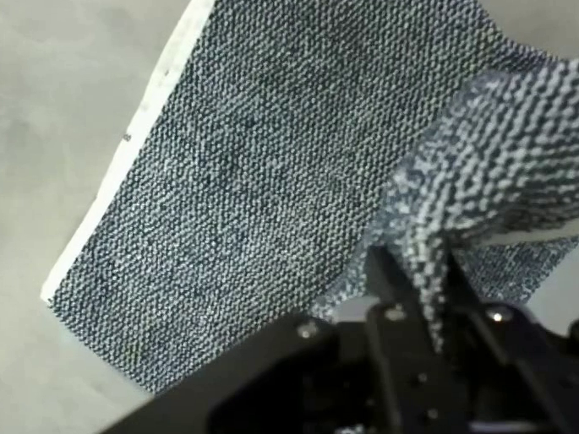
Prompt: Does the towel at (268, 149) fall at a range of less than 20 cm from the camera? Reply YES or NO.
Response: NO

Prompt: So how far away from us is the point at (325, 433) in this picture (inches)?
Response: Approx. 4.9 in

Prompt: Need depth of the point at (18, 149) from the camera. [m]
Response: Approx. 0.340 m

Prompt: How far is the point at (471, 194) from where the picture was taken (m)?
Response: Approx. 0.163 m

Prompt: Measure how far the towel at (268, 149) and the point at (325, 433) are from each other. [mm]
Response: Approx. 207 mm

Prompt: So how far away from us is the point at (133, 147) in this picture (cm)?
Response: Approx. 32.7 cm

